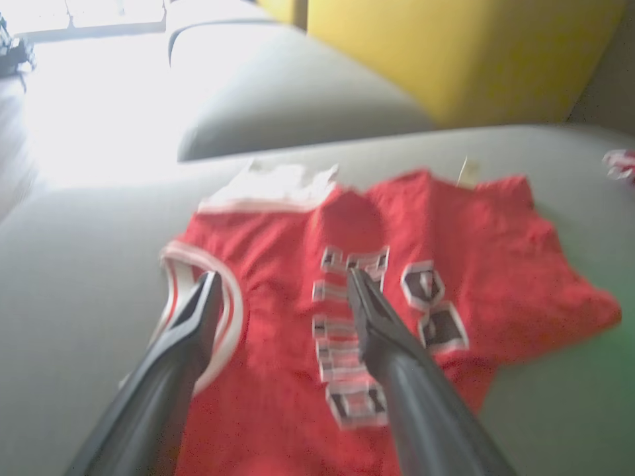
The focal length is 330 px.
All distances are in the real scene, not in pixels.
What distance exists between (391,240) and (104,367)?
0.262 meters

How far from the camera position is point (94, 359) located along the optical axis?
22.9cm

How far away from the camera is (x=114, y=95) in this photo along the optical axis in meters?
1.703

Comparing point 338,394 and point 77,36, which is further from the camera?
point 77,36

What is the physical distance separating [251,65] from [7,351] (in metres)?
1.014

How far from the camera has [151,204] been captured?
1.238ft

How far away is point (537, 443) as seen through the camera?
23.2cm

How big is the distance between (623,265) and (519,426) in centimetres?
23.5

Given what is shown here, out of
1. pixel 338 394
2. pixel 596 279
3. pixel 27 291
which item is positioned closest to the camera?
pixel 338 394

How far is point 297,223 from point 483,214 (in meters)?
0.197

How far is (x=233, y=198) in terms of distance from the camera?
377 mm

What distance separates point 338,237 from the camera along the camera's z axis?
1.037 feet

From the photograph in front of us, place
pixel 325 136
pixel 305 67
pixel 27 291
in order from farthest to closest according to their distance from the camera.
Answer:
pixel 305 67
pixel 325 136
pixel 27 291

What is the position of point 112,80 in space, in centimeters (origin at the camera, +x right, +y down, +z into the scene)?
(-131.3, -101.9, 189.7)

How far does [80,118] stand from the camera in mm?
1444

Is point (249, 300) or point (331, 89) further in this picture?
point (331, 89)

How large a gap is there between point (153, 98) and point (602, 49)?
1.845 m

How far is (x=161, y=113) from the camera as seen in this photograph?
1537mm

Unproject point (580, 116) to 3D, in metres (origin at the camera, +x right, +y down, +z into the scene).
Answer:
(0.586, -0.272, 0.756)

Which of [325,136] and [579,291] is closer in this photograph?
[579,291]

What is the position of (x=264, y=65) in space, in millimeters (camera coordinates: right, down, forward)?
(-170, -557, 1007)

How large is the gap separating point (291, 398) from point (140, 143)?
4.580 ft

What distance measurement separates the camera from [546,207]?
0.421 m
